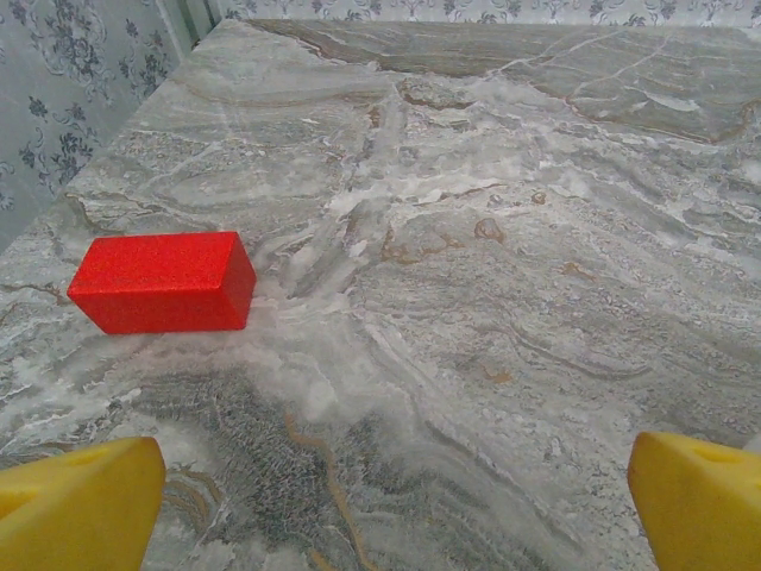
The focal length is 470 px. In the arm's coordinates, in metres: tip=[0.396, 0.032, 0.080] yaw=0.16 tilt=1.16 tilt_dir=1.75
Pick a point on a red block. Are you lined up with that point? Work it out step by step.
Red block: pixel (161, 282)
Where the gripper would land, going straight down: (402, 537)
Gap right in the picture ≈ -0.087 m
Gap up in the picture ≈ 0.079 m
Picture right, in the arm's axes = (cos(yaw), sin(yaw)) = (cos(0.16), sin(0.16)) = (0.987, 0.159)
Picture up, in the arm's axes = (-sin(yaw), cos(yaw)) = (-0.159, 0.987)
Move = gap right × picture right + gap up × picture up = -0.087 × (0.987, 0.159) + 0.079 × (-0.159, 0.987) = (-0.098, 0.064) m
Goal = tip + move = (0.396, 0.032) + (-0.098, 0.064) = (0.298, 0.096) m
Length of the move = √((-0.098)² + 0.064²) = 0.117 m
Lined up (within 0.02 m)? 0.117 ≥ 0.02, so no
